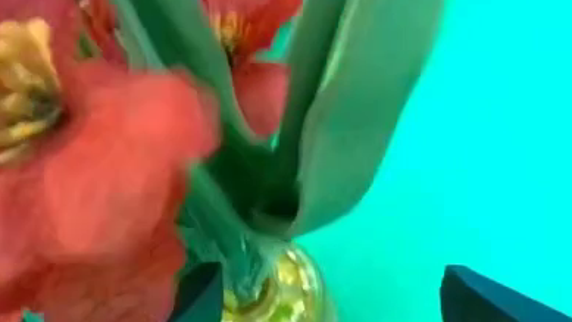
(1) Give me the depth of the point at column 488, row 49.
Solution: The camera is 0.358 metres from the point at column 488, row 49.
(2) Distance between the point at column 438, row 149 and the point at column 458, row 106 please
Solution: approx 0.036 metres
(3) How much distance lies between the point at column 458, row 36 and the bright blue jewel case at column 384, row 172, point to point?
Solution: I can't spot any bright blue jewel case.
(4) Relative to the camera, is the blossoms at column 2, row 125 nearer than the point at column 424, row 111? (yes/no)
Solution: Yes.
